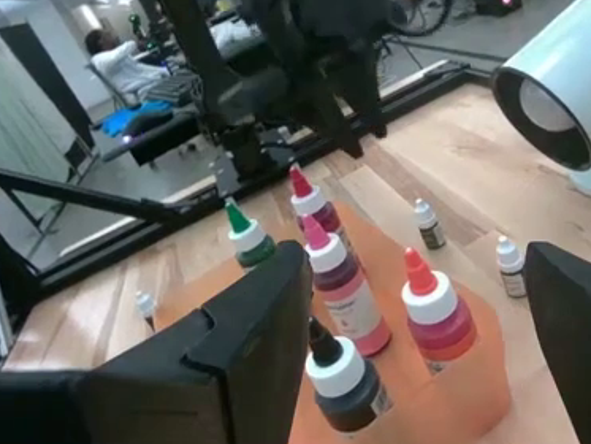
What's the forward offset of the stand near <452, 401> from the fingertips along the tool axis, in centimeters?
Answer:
Something like 11.7 centimeters.
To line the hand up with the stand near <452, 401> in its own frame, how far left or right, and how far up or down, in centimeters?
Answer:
It's 3.3 centimeters to the right and 15.4 centimeters down in the gripper's frame.
